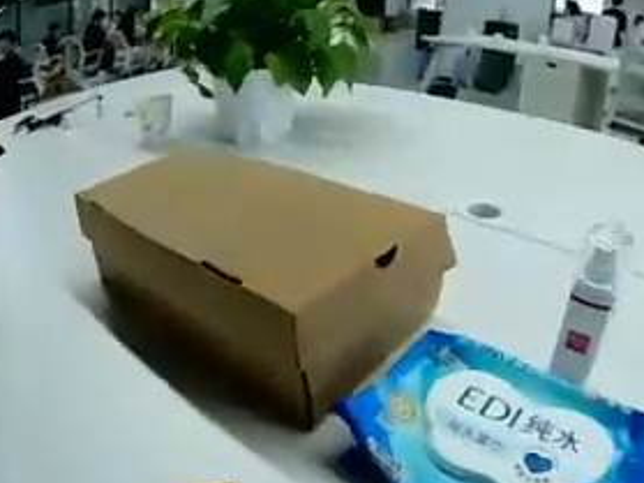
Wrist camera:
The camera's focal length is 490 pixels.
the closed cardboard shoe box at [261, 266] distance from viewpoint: 11.0 in
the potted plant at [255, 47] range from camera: 27.8 in
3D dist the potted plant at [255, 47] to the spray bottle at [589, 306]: 24.5 in
